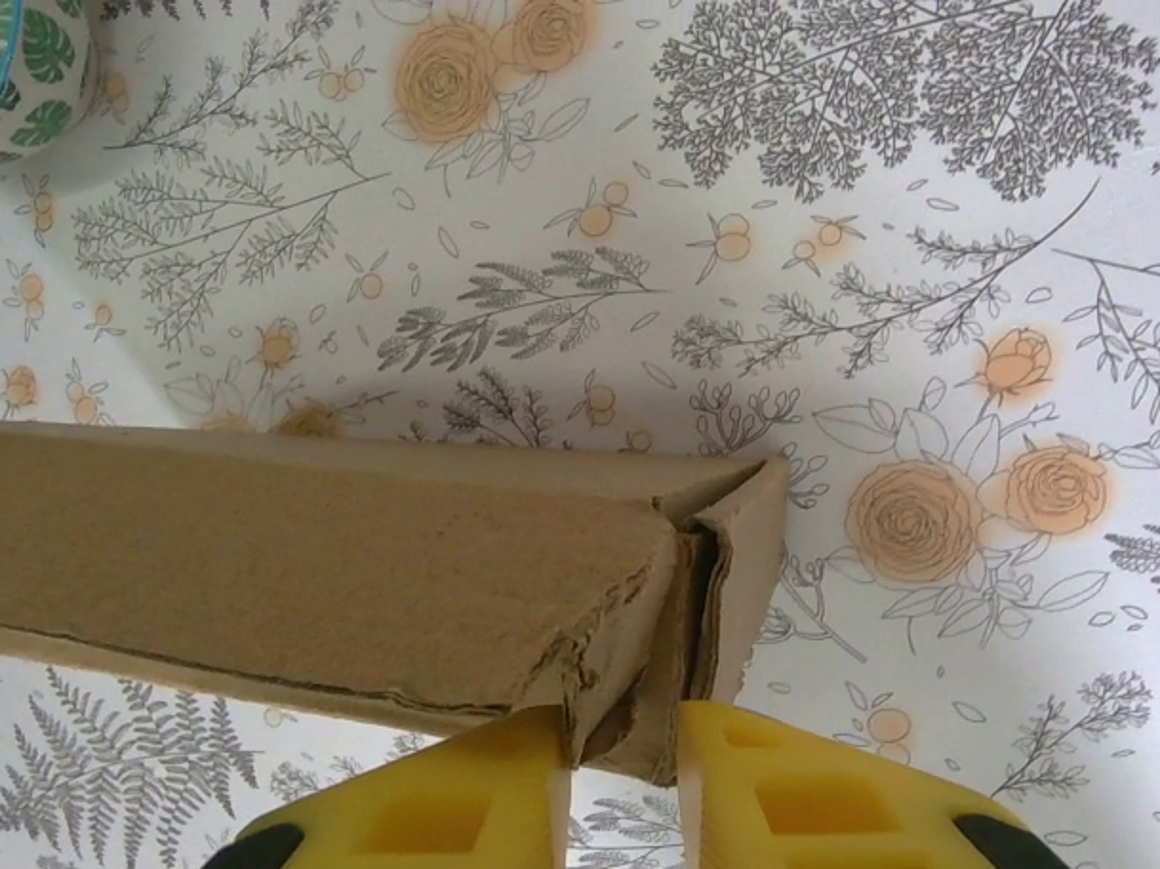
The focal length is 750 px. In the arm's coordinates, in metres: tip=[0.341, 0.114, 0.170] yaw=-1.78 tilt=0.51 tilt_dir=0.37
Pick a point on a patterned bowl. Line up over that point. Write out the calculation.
Patterned bowl: pixel (48, 61)
Where the gripper would land: (758, 556)
Offset right in the image ≈ -0.246 m
Offset up in the image ≈ 0.179 m
Image right, in the arm's axes = (cos(yaw), sin(yaw)) = (cos(-1.78), sin(-1.78)) = (-0.208, -0.978)
Image up, in the arm's axes = (-sin(yaw), cos(yaw)) = (0.978, -0.208)
Move = offset right · image right + offset up · image up = -0.246 · (-0.208, -0.978) + 0.179 · (0.978, -0.208) = (0.226, 0.203) m
Goal = tip + move = (0.341, 0.114) + (0.226, 0.203) = (0.567, 0.317) m
Distance to move = √(0.226² + 0.203²) = 0.304 m
Lined up before the move (within 0.02 m)? 0.304 ≥ 0.02, so no
